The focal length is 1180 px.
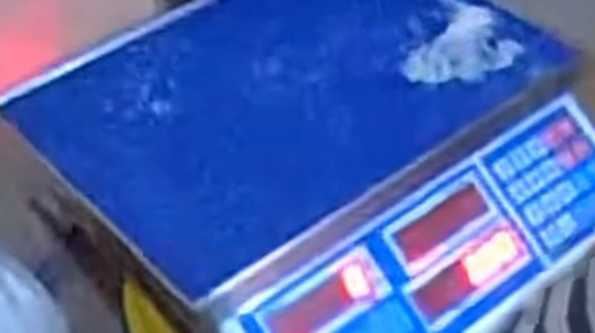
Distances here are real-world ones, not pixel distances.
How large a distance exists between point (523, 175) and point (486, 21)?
0.373 feet

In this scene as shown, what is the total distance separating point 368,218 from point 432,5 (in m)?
0.176

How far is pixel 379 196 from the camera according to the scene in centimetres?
66.4

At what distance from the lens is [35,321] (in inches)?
22.85

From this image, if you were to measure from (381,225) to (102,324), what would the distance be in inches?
13.88

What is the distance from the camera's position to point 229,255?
724 millimetres

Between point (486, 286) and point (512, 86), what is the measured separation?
5.02 inches

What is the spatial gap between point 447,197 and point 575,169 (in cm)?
9.1

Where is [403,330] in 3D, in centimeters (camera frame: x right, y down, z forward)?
(5.9, 9.1, 65.9)

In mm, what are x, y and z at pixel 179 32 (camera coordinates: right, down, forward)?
(-77, -88, 774)

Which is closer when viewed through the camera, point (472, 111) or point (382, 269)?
point (382, 269)

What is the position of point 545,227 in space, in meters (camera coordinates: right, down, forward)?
(0.148, 0.037, 0.699)

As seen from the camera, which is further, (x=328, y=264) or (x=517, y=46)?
(x=517, y=46)

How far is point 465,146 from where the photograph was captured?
68.6 cm

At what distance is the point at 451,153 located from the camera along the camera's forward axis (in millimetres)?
686

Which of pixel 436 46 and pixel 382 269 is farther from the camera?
pixel 436 46

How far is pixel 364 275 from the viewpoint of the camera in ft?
2.169

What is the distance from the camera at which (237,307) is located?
0.642 metres

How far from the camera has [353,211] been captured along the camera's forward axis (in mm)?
652

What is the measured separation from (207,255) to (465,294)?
6.26 inches

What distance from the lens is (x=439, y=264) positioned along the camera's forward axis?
674mm
